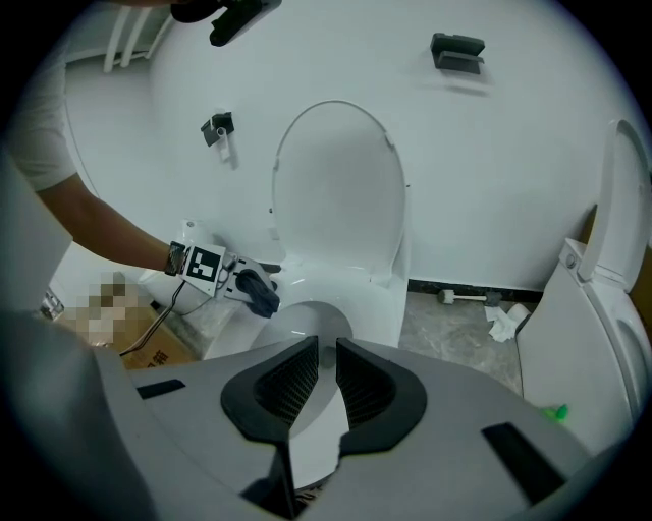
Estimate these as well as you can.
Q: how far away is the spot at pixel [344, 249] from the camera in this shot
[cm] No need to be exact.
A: 39 centimeters
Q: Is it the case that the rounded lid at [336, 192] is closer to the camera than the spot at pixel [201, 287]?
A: No
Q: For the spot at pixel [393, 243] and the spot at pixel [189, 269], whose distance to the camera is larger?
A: The spot at pixel [393, 243]
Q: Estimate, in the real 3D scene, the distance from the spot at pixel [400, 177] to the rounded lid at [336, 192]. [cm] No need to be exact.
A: 15 centimeters
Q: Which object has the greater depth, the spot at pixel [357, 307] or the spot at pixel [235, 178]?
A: The spot at pixel [235, 178]
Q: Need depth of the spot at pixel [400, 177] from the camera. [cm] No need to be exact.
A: 27 centimeters
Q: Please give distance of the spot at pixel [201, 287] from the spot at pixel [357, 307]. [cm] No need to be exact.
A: 30 centimeters
